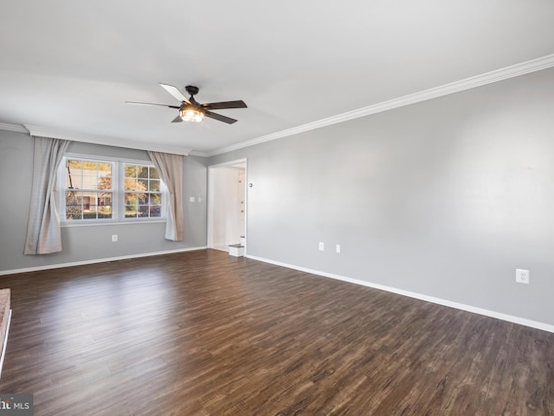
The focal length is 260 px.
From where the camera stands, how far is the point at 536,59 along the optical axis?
241 centimetres

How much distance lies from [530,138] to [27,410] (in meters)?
4.39

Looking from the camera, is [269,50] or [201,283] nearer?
[269,50]

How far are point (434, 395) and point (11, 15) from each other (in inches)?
150

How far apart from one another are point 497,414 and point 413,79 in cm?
289

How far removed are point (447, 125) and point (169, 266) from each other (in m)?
4.86

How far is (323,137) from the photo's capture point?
13.9 ft

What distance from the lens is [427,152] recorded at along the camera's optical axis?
10.3 feet

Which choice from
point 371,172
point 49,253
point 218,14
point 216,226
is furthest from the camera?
point 216,226

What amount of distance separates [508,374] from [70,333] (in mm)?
3567

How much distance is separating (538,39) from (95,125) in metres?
5.62

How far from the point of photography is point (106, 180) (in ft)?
17.5

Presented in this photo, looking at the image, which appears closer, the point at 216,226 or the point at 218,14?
the point at 218,14

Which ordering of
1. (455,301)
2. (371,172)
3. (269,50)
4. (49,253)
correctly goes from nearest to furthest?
(269,50), (455,301), (371,172), (49,253)

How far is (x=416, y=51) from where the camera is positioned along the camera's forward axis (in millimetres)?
2267

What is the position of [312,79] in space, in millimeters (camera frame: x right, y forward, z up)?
(372, 2760, 1372)

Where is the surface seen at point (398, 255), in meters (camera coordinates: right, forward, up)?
(1.60, 3.40, -0.63)

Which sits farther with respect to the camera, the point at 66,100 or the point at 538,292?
the point at 66,100

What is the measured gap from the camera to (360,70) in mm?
2592

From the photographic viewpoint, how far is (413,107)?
10.7ft

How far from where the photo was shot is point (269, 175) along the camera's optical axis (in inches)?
203

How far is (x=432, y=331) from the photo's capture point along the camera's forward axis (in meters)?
2.43

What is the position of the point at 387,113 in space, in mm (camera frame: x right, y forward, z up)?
(1489, 3501, 1279)
